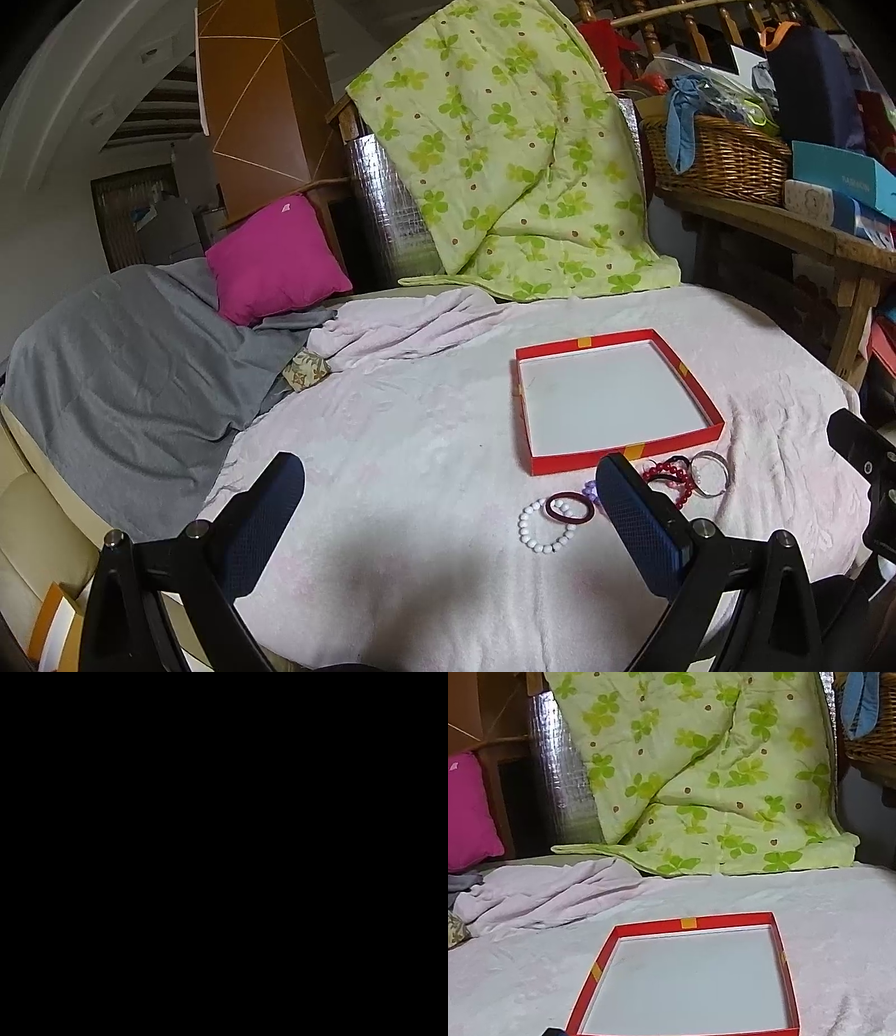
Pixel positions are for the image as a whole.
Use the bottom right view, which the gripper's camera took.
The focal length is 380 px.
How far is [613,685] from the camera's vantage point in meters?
1.11

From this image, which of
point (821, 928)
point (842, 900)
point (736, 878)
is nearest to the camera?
point (821, 928)

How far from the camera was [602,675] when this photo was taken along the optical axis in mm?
1106

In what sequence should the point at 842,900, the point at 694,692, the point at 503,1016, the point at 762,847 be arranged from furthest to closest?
the point at 694,692 > the point at 762,847 > the point at 842,900 > the point at 503,1016

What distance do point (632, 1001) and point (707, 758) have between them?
0.83m

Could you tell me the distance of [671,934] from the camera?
613mm

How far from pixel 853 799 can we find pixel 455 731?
1.33 meters

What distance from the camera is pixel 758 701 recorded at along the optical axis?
1.05m

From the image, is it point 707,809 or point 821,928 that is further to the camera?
point 707,809

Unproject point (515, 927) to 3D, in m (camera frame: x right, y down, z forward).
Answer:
(-0.367, 0.155, 0.805)

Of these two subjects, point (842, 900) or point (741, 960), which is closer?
point (741, 960)

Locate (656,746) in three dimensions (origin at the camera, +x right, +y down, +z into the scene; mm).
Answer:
(-52, -321, 1085)

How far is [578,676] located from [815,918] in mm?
1028

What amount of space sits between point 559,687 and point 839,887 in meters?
1.04

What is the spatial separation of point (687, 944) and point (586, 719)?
2.841ft

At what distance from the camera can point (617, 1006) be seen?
0.46 metres

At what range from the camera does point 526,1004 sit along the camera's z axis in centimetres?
49.8

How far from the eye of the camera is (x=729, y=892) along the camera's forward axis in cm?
77.5

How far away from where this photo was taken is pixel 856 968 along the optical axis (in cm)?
46.1

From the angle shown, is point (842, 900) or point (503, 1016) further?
point (842, 900)

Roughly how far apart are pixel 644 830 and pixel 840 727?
2.232ft

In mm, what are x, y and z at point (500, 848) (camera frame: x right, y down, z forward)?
(-486, -32, 984)

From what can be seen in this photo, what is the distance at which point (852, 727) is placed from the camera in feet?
2.35
